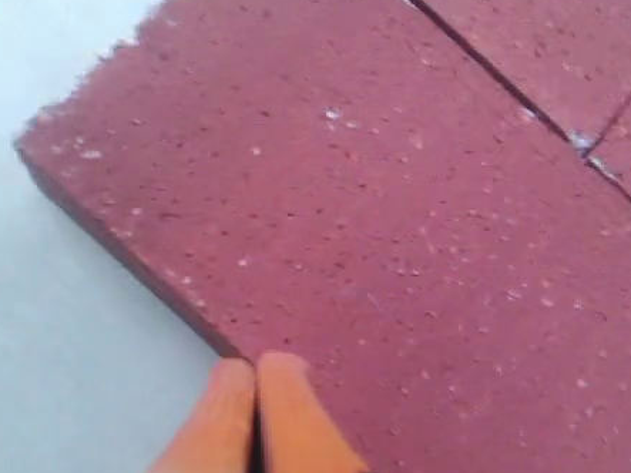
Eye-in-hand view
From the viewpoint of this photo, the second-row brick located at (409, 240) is 208 mm away.
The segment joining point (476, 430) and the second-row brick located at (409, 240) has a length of 56 mm.
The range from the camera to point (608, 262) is 222 mm.
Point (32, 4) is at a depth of 239 mm.
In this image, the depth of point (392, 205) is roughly 208 mm.
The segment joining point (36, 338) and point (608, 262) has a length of 179 mm.
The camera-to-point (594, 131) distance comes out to 228 mm.
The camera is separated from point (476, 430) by 202 mm.
